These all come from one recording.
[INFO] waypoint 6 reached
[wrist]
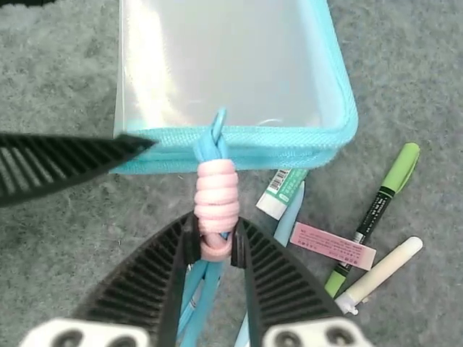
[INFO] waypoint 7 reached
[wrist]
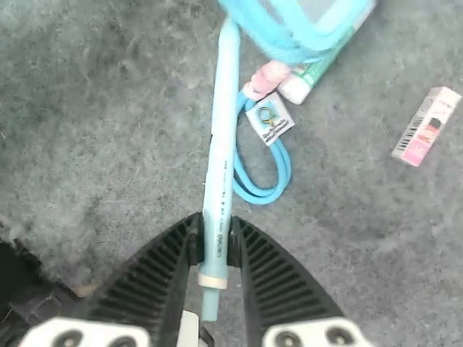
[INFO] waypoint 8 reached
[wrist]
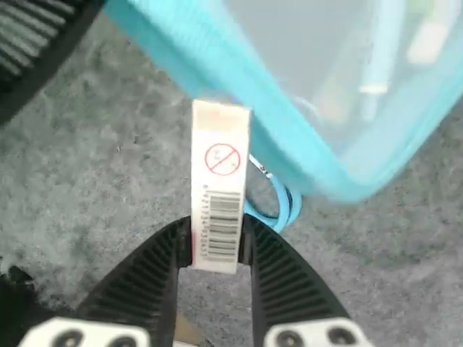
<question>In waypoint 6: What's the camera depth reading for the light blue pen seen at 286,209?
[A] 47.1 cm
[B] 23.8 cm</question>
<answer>B</answer>
